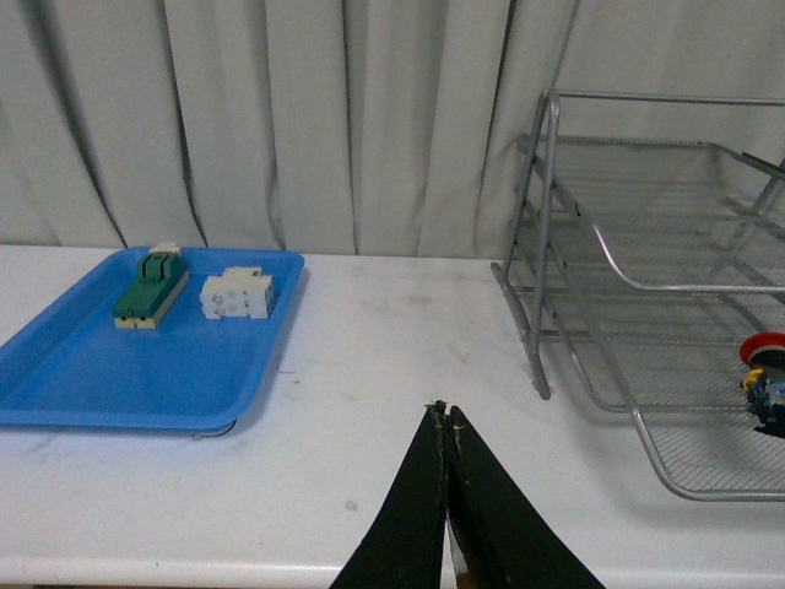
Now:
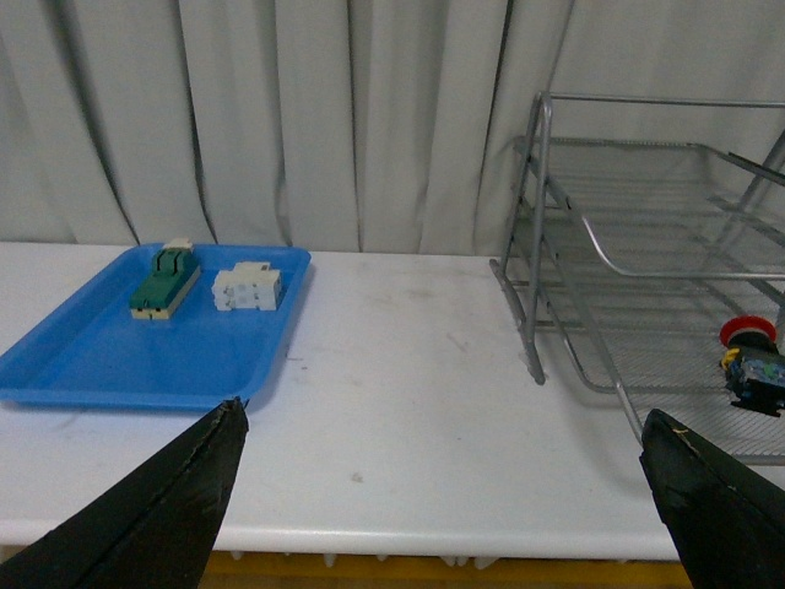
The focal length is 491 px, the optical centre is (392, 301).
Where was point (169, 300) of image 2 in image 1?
[155, 308]
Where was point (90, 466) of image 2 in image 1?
[64, 494]
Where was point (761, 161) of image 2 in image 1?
[776, 162]
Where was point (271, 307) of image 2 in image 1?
[262, 315]
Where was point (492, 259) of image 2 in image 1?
[493, 262]
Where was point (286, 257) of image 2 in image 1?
[278, 261]
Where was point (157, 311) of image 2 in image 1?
[142, 320]
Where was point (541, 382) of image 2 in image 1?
[546, 396]
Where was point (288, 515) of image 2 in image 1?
[277, 549]
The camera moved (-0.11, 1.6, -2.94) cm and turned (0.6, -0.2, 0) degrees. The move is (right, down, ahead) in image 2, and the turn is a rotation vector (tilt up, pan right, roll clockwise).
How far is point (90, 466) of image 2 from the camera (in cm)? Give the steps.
Match in image 1: (64, 494)
Lens distortion: small
Corrected for the turn = (64, 494) rotated by (-0.6, 0.2, 0) degrees = (65, 500)
Disparity in y = 500 - 466 = 34 px
Pixels from centre = 500 - 301 = 199 px
Depth = (focal length * move down - pixels from centre * move ahead) / disparity = (491 * 1.6 - 199 * (-2.94)) / 34 = (785.6 - (-585.06)) / 34 = 1370.66 / 34 = 40.3 cm
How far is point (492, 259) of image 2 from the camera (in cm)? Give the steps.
Match in image 1: (493, 262)
Lens distortion: small
Corrected for the turn = (493, 262) rotated by (-0.6, 0.2, 0) degrees = (495, 267)
Disparity in y = 267 - 259 = 8 px, too small to triangulate
Depth by eye ~ 75.4 cm
